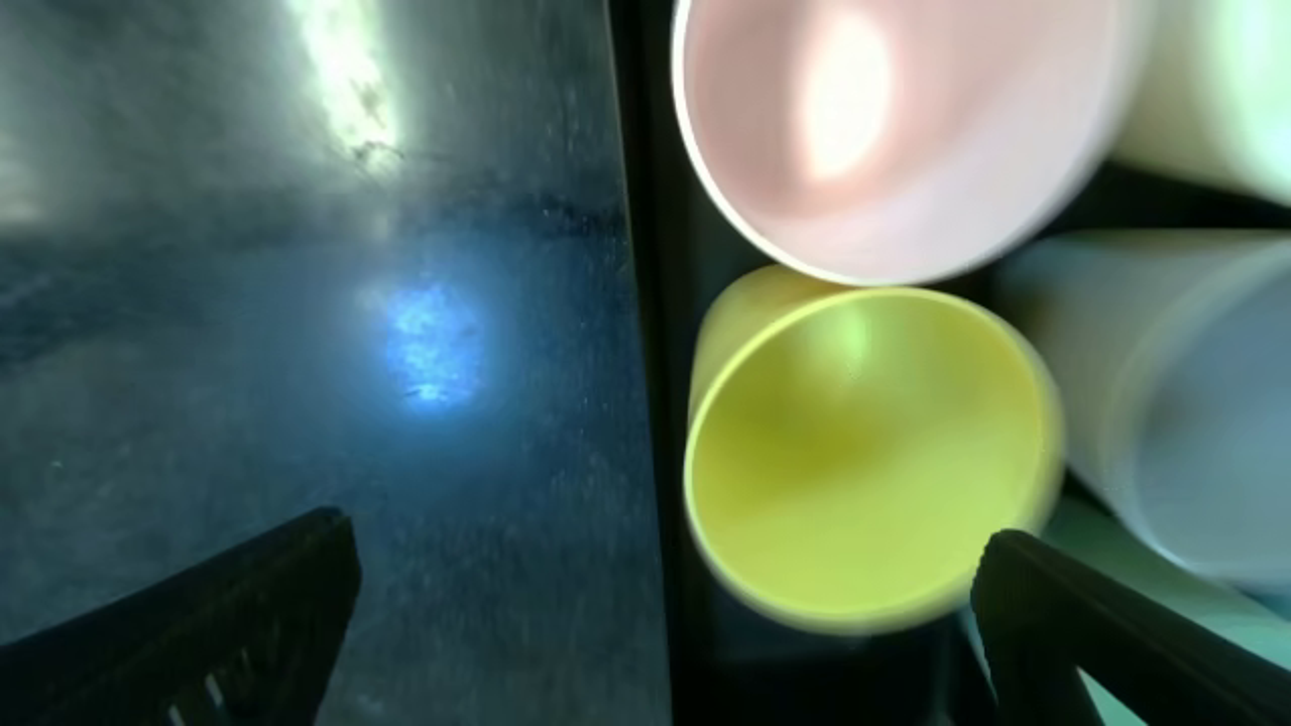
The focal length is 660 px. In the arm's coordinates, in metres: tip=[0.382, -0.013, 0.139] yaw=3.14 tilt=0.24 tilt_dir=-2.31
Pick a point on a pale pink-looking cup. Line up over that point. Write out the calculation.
Pale pink-looking cup: pixel (886, 122)
Where the gripper would land: (597, 370)
Offset right in the image ~ 0.082 m
Offset up in the image ~ 0.074 m
Image right, in the arm's axes = (cos(yaw), sin(yaw)) = (cos(3.14), sin(3.14)) = (-1.000, 0.002)
Image up, in the arm's axes = (-sin(yaw), cos(yaw)) = (-0.002, -1.000)
Move = offset right * image right + offset up * image up = 0.082 * (-1.000, 0.002) + 0.074 * (-0.002, -1.000) = (-0.082, -0.074) m
Goal = tip + move = (0.382, -0.013) + (-0.082, -0.074) = (0.300, -0.087) m
Length of the move = sqrt((-0.082)**2 + (-0.074)**2) = 0.110 m
Already lined up (within 0.02 m)? 0.110 >= 0.02, so no
